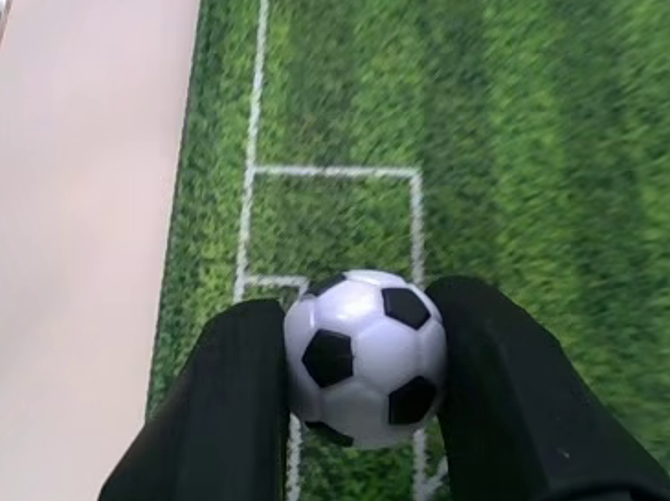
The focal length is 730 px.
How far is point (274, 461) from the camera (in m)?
0.07
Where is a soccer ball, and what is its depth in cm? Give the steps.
Pixel: (366, 358)
Edge pixels: (364, 270), (364, 448)
Span in pixels = 448 - 270 = 178 px
Physical span ~ 2.2 cm
Distance = focal length * physical span / span in pixels = 730 * 2.2 / 178 = 9.0 cm
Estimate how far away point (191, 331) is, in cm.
12.5
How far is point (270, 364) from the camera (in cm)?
8.0
